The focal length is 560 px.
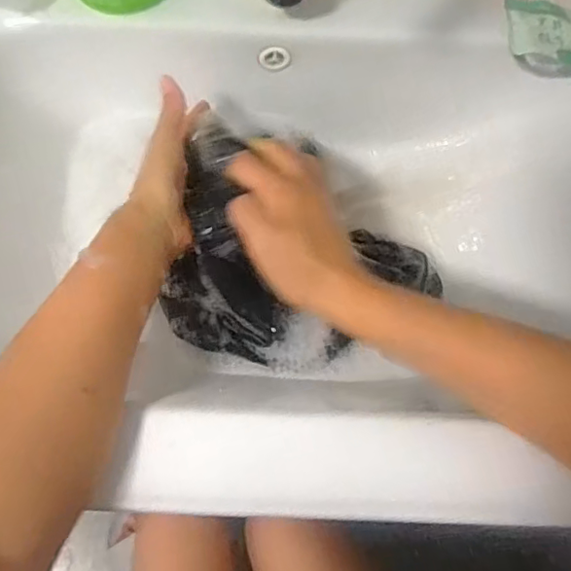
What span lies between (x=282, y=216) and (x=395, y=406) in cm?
16.4

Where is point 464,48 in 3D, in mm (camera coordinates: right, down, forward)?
(151, -203, 473)

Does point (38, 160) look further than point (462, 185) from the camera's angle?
No

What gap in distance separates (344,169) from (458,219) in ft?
0.384

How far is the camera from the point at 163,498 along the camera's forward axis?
309mm

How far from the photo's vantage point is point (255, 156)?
15.15 inches

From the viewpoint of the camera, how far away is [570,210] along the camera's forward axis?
490 millimetres

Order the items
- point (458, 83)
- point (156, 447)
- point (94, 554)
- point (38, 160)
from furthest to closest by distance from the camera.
point (94, 554), point (458, 83), point (38, 160), point (156, 447)

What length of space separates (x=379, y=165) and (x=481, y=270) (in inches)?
5.37

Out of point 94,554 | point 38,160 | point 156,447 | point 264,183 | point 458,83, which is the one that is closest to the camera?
point 156,447

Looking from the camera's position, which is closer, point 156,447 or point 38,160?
point 156,447

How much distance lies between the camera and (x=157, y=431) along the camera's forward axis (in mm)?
326

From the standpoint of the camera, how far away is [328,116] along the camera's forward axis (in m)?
0.534

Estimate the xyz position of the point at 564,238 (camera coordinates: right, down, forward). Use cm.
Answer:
(23.1, -4.2, 49.3)

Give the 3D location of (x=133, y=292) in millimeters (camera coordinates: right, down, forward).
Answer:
(-95, 4, 342)

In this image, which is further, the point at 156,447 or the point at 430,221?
the point at 430,221

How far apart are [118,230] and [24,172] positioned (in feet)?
0.494

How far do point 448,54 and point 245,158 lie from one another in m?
0.224

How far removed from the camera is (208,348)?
424 millimetres

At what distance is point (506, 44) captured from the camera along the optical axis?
0.460 metres

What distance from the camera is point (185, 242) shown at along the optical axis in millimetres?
399

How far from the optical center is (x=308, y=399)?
1.391ft

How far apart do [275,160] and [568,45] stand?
271mm
